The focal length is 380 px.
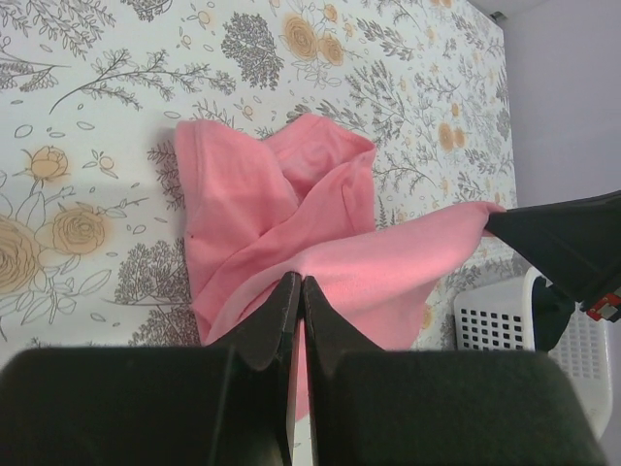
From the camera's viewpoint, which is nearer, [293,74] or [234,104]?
[234,104]

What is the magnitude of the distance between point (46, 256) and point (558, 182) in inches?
29.31

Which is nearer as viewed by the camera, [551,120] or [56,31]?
[56,31]

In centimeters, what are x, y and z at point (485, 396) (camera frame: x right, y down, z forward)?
(1.5, 1.3, 3.2)

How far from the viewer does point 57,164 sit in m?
0.210

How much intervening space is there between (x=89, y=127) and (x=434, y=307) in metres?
0.403

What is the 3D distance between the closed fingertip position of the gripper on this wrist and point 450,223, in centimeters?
13.5

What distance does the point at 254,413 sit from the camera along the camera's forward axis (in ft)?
0.162

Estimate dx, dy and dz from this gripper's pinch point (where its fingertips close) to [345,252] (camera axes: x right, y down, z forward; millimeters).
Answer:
(21, -10, 27)

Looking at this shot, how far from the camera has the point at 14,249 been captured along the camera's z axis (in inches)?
7.67

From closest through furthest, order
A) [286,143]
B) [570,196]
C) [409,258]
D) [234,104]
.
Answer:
[409,258]
[234,104]
[286,143]
[570,196]

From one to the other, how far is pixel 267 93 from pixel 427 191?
25.0 centimetres

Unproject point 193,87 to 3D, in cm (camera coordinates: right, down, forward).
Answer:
(-7.8, -10.5, 26.9)

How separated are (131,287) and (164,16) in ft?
0.604

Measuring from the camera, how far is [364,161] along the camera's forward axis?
35.5 centimetres

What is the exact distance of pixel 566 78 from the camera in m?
0.645

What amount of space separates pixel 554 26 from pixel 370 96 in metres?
0.495

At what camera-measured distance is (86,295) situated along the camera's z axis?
21.6 centimetres

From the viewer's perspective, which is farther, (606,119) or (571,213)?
(606,119)

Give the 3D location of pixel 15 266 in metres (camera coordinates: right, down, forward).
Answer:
(-0.149, 0.015, 0.195)

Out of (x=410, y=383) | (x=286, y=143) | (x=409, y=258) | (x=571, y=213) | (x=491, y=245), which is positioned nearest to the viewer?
(x=410, y=383)

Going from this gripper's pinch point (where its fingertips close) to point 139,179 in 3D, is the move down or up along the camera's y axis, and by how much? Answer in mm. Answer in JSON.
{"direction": "up", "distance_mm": 54}

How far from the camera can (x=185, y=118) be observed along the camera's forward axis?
0.263m

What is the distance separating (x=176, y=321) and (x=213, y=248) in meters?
0.054

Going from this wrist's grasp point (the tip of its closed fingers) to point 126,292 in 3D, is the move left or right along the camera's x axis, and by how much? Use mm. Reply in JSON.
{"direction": "left", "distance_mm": 106}

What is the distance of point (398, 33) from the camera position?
45.0 centimetres

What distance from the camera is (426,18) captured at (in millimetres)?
498
